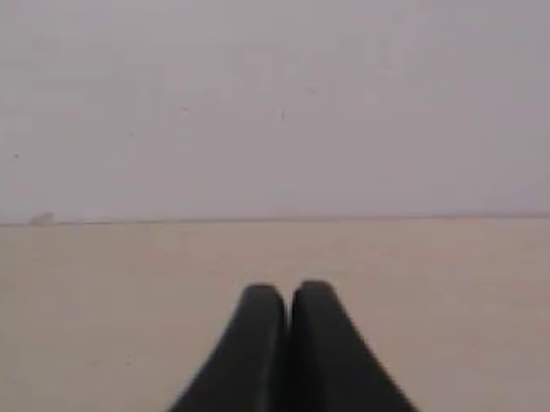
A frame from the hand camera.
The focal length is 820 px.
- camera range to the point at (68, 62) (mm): 634
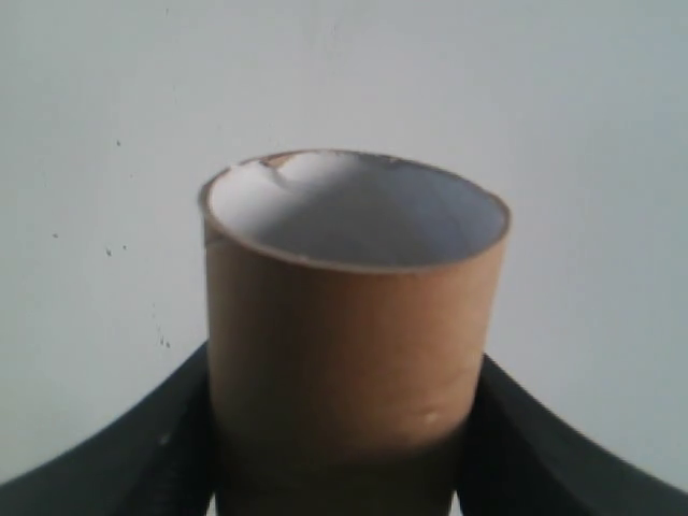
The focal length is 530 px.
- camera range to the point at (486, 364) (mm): 104
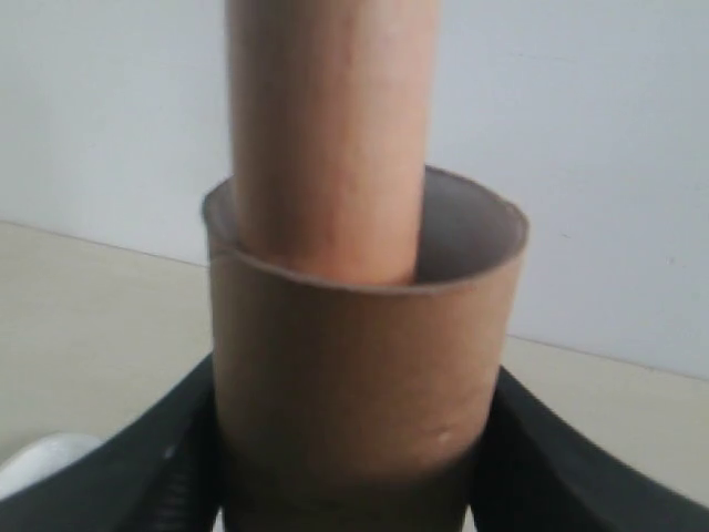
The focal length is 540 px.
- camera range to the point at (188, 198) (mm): 562
